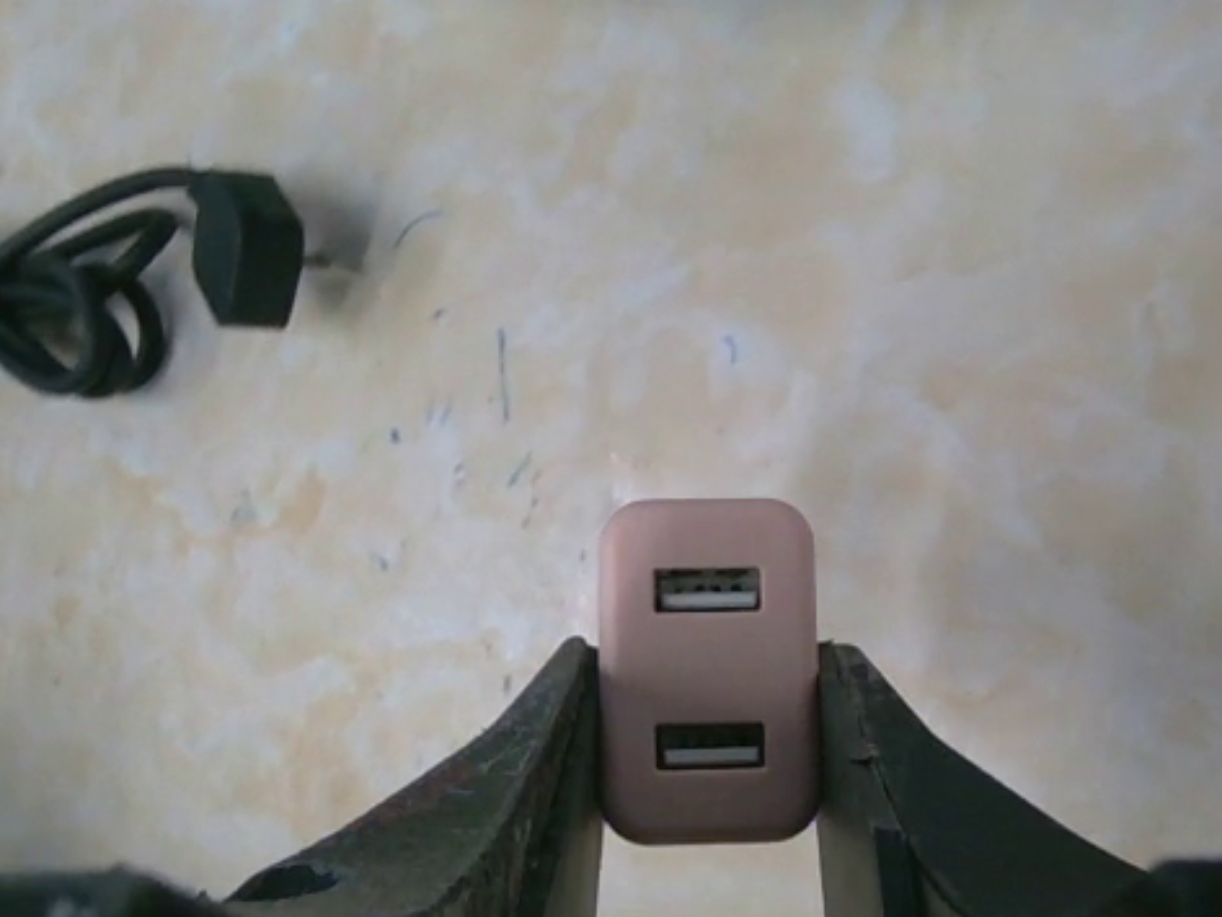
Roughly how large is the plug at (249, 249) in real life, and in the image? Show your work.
Real size: about 3.9 cm
Endpoints: (247, 175), (252, 327)
Size in pixels = sqrt((252 - 247)^2 + (327 - 175)^2) = 152 px
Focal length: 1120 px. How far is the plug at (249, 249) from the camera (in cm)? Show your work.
Distance = focal length * real size / size in pixels = 1120 * 3.9 / 152 = 28.7 cm
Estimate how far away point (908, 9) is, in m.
0.25
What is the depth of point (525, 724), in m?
0.11
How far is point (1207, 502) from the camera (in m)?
0.21
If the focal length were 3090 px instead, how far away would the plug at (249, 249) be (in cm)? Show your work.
Distance = focal length * real size / size in pixels = 3090 * 3.9 / 152 = 79.3 cm
